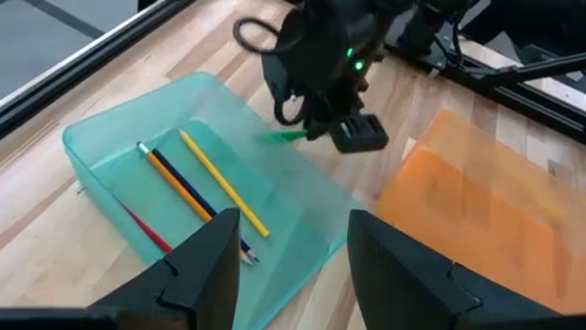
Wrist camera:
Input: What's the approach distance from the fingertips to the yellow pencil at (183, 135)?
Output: 14.9 inches
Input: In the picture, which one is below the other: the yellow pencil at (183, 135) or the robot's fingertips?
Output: the robot's fingertips
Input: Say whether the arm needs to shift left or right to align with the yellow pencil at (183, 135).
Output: left
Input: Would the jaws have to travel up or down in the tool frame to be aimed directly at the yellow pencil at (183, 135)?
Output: down
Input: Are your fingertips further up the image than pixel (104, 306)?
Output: yes
